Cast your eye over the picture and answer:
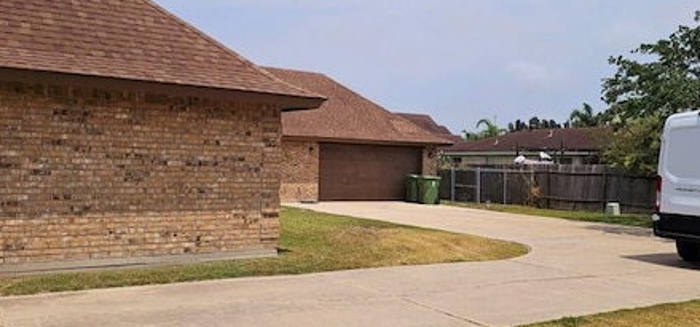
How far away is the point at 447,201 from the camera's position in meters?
28.1

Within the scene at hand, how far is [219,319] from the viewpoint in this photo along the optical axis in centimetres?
621

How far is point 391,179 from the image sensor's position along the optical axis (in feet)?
85.6

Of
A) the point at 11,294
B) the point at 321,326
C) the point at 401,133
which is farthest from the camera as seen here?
the point at 401,133

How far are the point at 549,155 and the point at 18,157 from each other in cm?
3937

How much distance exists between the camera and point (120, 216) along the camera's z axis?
882cm

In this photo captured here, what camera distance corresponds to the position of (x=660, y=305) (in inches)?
291

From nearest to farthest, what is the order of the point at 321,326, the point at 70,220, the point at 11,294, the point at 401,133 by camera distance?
the point at 321,326
the point at 11,294
the point at 70,220
the point at 401,133

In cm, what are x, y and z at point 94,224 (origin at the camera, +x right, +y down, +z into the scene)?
(-329, 78, 865)

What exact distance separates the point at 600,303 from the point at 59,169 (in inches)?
260

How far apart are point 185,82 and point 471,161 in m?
42.3

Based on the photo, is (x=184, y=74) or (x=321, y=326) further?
(x=184, y=74)

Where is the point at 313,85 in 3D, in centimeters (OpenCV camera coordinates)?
(-155, -330, 2848)

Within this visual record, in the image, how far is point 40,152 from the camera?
8271 mm

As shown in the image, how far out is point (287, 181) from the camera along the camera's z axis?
76.7 feet

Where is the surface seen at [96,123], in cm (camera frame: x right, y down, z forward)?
(-326, -51, 862)

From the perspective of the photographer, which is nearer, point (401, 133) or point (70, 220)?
point (70, 220)

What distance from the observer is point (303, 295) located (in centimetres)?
739

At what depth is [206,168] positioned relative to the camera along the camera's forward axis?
31.0ft

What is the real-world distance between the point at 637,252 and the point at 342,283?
663cm

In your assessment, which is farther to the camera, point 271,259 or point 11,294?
point 271,259

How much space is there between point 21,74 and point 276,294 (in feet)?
12.9

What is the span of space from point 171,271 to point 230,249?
50.0 inches
